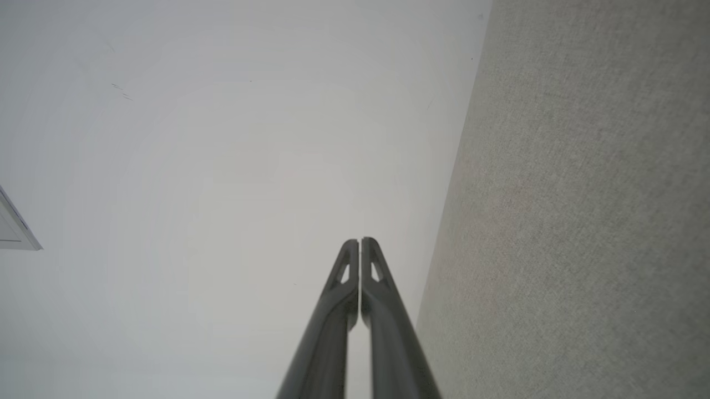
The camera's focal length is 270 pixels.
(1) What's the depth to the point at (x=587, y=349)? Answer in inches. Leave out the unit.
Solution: 6.5
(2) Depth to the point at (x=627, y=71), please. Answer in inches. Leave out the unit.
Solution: 5.5
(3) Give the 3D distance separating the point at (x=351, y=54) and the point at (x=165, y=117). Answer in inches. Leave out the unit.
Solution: 13.2
